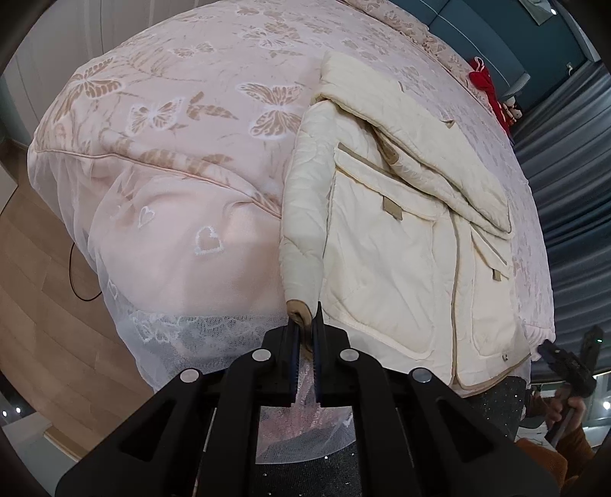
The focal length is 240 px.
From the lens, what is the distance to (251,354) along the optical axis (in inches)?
3.01

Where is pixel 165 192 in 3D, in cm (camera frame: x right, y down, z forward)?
(-11.1, -4.5, 16.1)

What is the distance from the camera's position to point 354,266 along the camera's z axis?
16.5cm

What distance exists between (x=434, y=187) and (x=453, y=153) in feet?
0.36

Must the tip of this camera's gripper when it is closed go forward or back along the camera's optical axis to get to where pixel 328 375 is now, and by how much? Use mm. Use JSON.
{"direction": "back", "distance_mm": 61}

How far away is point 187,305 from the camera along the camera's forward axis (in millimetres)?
128

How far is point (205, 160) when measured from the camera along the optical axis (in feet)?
0.63

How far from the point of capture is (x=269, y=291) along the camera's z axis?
145mm

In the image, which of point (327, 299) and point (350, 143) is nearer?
point (327, 299)

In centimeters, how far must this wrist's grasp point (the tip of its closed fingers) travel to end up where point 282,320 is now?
2.1

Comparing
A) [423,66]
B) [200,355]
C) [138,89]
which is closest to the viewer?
[200,355]

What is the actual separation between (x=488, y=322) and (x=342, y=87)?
1.283ft

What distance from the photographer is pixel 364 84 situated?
0.27m

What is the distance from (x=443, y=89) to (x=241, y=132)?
940 millimetres

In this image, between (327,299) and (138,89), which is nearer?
(327,299)

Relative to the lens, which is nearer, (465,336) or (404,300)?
(404,300)

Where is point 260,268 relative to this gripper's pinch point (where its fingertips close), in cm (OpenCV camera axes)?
(-2.8, -2.2, 1.8)

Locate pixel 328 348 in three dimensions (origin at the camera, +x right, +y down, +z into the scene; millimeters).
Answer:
(9, 37, 82)

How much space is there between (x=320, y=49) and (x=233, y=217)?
46.1cm

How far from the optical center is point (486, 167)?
0.53m

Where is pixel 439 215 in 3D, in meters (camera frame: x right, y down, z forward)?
(0.178, -0.043, 0.275)

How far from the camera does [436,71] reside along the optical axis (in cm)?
78.9

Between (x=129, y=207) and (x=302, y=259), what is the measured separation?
0.15 metres

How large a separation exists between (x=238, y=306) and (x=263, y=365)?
0.227 ft

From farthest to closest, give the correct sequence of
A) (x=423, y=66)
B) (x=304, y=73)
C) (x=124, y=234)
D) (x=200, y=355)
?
1. (x=423, y=66)
2. (x=304, y=73)
3. (x=124, y=234)
4. (x=200, y=355)

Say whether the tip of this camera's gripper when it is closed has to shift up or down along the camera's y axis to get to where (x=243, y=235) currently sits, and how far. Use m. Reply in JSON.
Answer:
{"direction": "up", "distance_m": 0.043}

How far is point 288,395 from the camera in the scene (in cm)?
6.4
